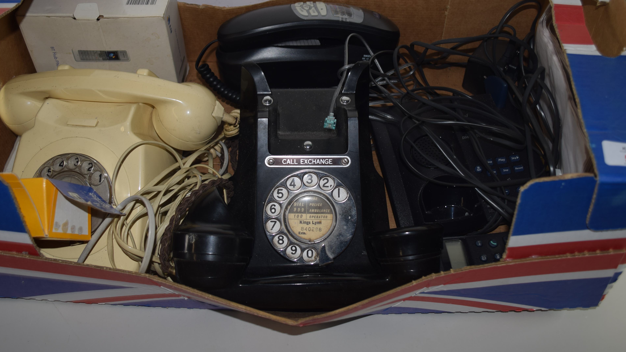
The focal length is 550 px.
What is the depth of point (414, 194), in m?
0.506
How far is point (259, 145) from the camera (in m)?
0.466
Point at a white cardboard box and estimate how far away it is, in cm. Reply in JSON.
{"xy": [105, 28], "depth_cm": 56.0}
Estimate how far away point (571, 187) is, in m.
0.365
